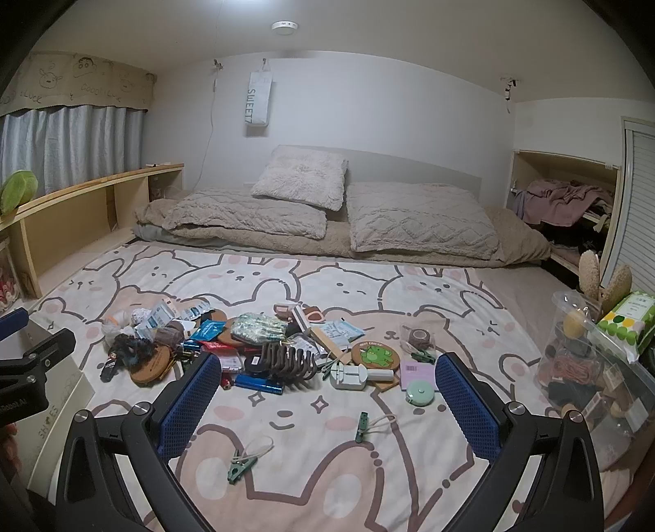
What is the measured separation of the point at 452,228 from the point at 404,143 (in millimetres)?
556

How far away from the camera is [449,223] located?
3.114ft

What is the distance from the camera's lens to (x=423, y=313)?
0.624 meters

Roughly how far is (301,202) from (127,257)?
740 millimetres

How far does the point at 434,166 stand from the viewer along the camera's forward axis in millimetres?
1189

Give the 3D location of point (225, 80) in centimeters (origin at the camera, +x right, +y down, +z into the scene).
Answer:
(-56.0, -108.0, 94.9)

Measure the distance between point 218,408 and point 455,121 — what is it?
1566 millimetres

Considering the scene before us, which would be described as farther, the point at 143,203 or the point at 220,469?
the point at 143,203

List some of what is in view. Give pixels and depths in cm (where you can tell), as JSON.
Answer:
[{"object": "frog coaster", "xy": [375, 355], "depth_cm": 46.9}, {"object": "clear plastic bin", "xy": [594, 368]}, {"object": "mint round case", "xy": [420, 392], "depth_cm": 37.8}]

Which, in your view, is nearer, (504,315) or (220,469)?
(220,469)

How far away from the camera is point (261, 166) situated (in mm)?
1199

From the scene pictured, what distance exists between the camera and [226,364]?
38.9 centimetres

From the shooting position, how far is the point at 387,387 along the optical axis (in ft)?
1.311

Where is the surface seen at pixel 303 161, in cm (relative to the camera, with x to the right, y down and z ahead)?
(-11.6, -53.6, 102.9)

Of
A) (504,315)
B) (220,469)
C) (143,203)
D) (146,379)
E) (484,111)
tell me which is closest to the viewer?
(220,469)

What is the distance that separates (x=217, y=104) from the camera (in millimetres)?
1016

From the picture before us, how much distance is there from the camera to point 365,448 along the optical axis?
11.53 inches

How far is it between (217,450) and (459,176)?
5.038 ft
